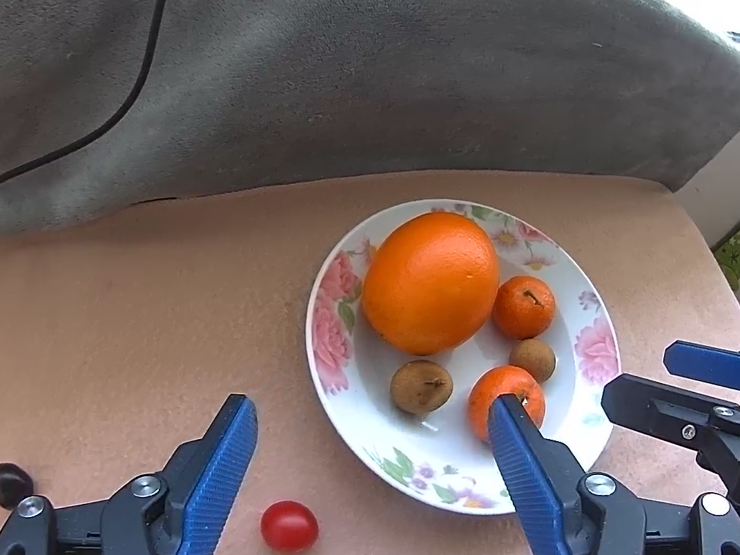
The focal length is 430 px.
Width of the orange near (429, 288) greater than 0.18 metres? no
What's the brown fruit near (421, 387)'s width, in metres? Probably around 0.030 metres.
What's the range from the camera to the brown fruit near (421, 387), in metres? I'd say 0.198 metres.
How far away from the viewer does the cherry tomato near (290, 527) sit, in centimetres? Depth: 16.0 centimetres.
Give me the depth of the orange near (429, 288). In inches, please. 7.4 inches.
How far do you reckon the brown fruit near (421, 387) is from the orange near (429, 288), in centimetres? 4.8 centimetres or so.
